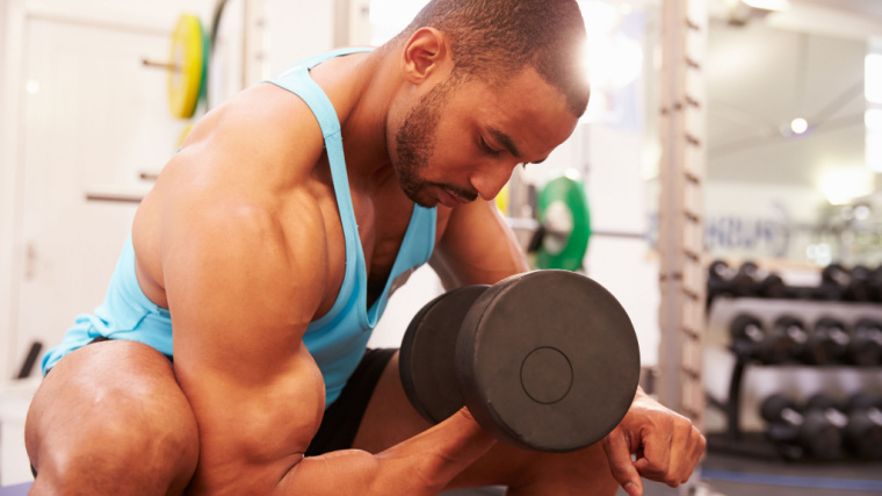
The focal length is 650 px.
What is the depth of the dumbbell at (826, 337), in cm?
376.8
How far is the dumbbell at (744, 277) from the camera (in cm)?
391.4
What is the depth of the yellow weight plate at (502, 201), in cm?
263.9
